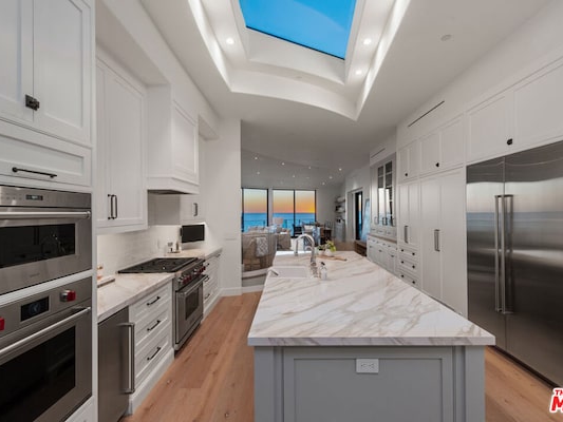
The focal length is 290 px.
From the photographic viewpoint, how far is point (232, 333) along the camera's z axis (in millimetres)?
3396

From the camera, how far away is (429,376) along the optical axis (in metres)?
1.35

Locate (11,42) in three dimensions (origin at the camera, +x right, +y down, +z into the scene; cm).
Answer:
(-97, -61, 97)

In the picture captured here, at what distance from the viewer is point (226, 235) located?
187 inches

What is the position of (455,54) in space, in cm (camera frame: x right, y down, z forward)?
(175, -159, 309)

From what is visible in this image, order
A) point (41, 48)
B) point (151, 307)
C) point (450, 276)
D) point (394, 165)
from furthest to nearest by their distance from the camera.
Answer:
point (394, 165) > point (450, 276) > point (151, 307) > point (41, 48)

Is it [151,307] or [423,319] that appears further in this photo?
[151,307]

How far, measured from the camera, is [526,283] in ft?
8.51

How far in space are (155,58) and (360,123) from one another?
3.78m

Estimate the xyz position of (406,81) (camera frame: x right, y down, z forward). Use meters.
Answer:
(1.50, -1.58, 3.66)

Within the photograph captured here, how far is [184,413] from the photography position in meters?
2.01

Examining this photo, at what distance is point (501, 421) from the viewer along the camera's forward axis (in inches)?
79.9

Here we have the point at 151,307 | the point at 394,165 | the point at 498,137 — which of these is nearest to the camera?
the point at 151,307

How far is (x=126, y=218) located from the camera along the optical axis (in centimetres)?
227

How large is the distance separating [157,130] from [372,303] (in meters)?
2.37

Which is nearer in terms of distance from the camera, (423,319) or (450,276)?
(423,319)

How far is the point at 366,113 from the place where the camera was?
4727 millimetres

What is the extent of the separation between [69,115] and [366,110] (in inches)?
165

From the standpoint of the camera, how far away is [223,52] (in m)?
3.44

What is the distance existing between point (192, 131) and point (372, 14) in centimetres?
223

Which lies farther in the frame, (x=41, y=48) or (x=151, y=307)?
(x=151, y=307)

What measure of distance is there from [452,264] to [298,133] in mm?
3527

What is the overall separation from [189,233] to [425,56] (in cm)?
362
